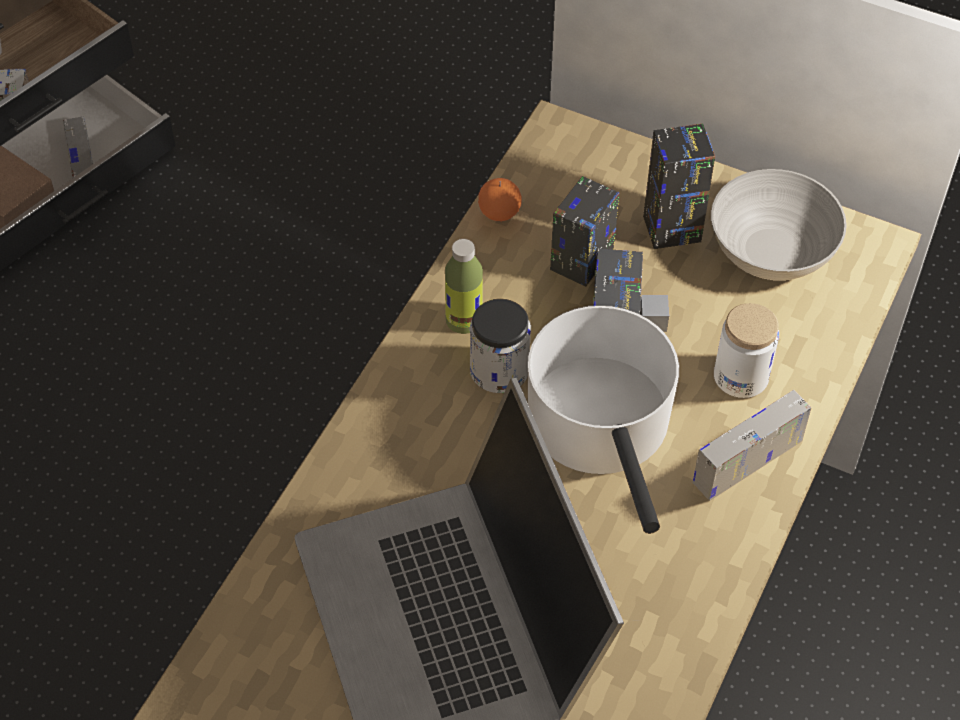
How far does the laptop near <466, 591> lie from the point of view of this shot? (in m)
2.21 meters
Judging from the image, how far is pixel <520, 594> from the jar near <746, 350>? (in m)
0.45 meters
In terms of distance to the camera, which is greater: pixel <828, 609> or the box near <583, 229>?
Pixel <828, 609>
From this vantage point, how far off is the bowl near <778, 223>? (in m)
2.59 meters
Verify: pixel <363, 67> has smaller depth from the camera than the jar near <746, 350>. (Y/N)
N
